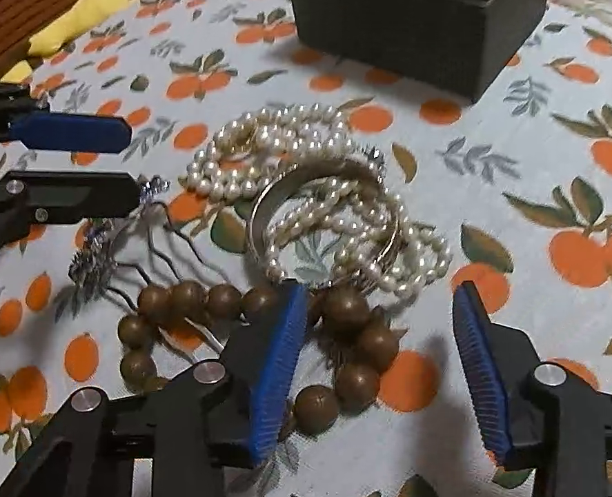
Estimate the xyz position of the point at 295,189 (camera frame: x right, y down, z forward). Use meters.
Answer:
(-0.005, -0.025, 0.182)

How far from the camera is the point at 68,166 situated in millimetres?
231

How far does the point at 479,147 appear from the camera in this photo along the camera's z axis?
180mm

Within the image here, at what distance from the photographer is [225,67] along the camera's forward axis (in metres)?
0.26

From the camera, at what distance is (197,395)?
0.256 ft

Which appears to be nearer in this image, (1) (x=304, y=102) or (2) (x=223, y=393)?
(2) (x=223, y=393)

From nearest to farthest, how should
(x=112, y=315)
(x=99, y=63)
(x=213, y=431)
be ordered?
(x=213, y=431)
(x=112, y=315)
(x=99, y=63)

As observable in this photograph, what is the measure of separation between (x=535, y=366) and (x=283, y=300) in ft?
0.21

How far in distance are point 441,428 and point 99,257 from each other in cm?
16.1

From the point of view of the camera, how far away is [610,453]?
0.197 ft

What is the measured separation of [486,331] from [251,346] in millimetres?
53

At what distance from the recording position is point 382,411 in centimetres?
12.8

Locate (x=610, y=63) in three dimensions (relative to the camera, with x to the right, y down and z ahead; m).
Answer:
(0.191, -0.114, 0.199)

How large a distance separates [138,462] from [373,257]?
0.11 metres

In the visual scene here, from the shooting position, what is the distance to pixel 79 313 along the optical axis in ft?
0.55

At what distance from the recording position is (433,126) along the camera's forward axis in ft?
0.63

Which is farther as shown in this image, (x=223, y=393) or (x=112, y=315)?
(x=112, y=315)
